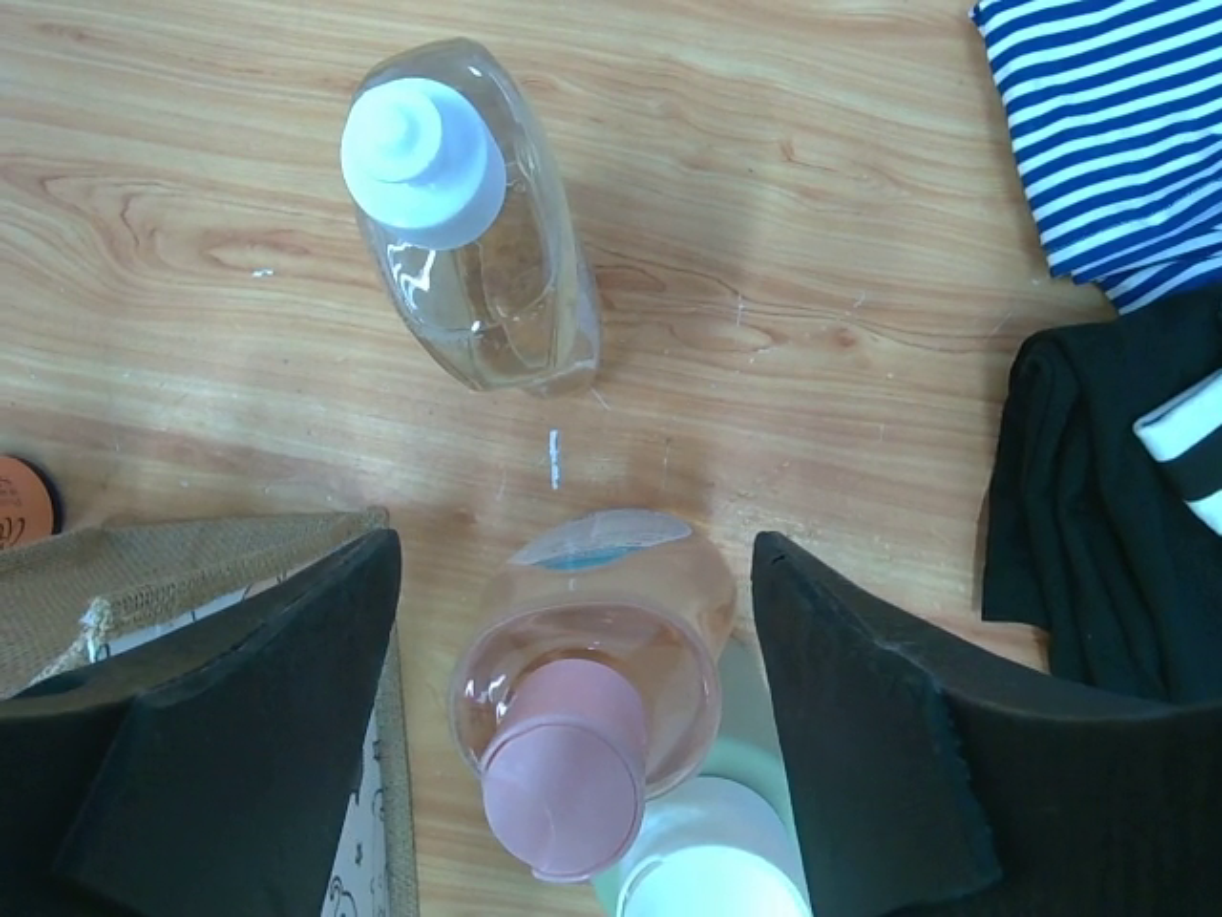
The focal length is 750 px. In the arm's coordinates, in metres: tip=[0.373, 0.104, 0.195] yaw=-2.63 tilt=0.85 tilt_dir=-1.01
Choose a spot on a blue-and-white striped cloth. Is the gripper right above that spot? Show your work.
Blue-and-white striped cloth: pixel (1110, 85)
Where the gripper would land: (613, 492)
Gap right in the picture ≈ 0.198 m
Gap up in the picture ≈ 0.164 m
Picture right, in the arm's axes = (cos(yaw), sin(yaw)) = (cos(-2.63), sin(-2.63)) = (-0.872, -0.490)
Picture up, in the arm's axes = (-sin(yaw), cos(yaw)) = (0.490, -0.872)
Move = gap right × picture right + gap up × picture up = 0.198 × (-0.872, -0.490) + 0.164 × (0.490, -0.872) = (-0.092, -0.240) m
Target = tip + move = (0.373, 0.104) + (-0.092, -0.240) = (0.281, -0.136) m
Length of the move = √((-0.092)² + (-0.240)²) = 0.257 m
Lined up (within 0.02 m)? 0.257 ≥ 0.02, so no
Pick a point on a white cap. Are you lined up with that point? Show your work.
White cap: pixel (422, 161)
Where the gripper would land: (613, 492)
Gap right in the picture ≈ -0.027 m
Gap up in the picture ≈ 0.075 m
Picture right, in the arm's axes = (cos(yaw), sin(yaw)) = (cos(-2.63), sin(-2.63)) = (-0.872, -0.490)
Picture up, in the arm's axes = (-sin(yaw), cos(yaw)) = (0.490, -0.872)
Move = gap right × picture right + gap up × picture up = -0.027 × (-0.872, -0.490) + 0.075 × (0.490, -0.872) = (0.060, -0.052) m
Target = tip + move = (0.373, 0.104) + (0.060, -0.052) = (0.433, 0.052) m
Length of the move = √(0.060² + (-0.052)²) = 0.079 m
Lined up (within 0.02 m)? 0.079 ≥ 0.02, so no
